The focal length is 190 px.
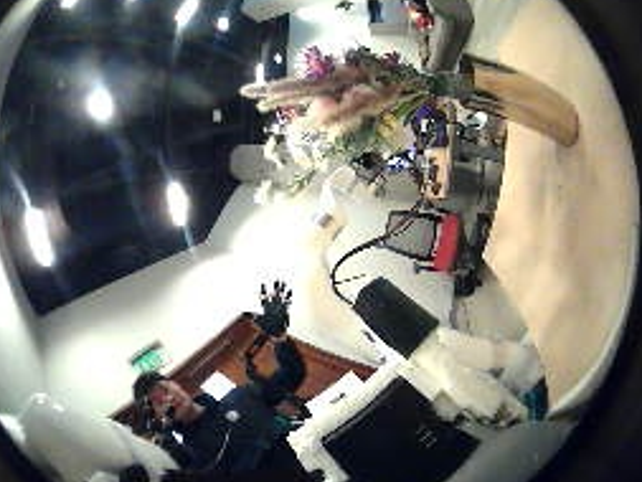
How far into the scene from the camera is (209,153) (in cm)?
248.7

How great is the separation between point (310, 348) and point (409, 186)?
212.8 cm

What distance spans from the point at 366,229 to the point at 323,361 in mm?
1488

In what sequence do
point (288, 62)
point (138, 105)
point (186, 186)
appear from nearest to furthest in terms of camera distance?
point (138, 105), point (186, 186), point (288, 62)

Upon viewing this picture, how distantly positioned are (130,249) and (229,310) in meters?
1.554

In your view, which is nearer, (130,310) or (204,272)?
(130,310)

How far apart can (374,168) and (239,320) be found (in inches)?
69.70

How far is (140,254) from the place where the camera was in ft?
5.964

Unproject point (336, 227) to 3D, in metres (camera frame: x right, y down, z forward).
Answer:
(0.042, -0.037, 0.520)

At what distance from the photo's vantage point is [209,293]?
6.077ft

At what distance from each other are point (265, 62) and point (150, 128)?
9.106ft

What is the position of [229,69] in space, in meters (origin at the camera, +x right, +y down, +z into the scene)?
(-1.434, -2.884, 2.212)

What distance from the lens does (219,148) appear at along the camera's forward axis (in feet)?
8.669

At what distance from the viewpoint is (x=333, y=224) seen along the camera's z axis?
51.7 centimetres

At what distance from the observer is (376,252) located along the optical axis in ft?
7.239

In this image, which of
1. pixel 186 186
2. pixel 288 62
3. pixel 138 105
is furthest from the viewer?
pixel 288 62

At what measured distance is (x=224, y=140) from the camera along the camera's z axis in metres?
2.693

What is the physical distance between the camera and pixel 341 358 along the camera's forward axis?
1.461 m

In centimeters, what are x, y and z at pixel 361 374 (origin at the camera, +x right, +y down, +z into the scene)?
(35.0, 104.9, 136.2)

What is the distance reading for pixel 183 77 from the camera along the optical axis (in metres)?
1.592

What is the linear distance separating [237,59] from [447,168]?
12.068 ft

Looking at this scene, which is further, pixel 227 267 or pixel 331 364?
pixel 227 267

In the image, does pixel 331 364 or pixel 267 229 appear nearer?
pixel 331 364
